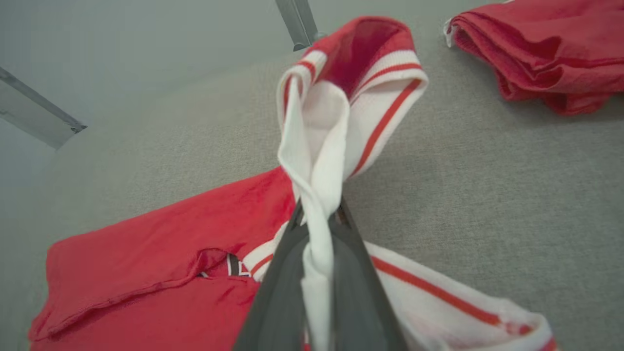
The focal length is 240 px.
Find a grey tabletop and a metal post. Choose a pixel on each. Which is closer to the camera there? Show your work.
Grey tabletop: pixel (488, 195), depth: about 15.6 cm
Metal post: pixel (297, 21), depth: about 56.3 cm
Comparison: 15.6 < 56.3
Answer: grey tabletop
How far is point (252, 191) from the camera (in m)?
0.204
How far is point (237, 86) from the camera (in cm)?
34.4
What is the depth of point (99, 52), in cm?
65.8
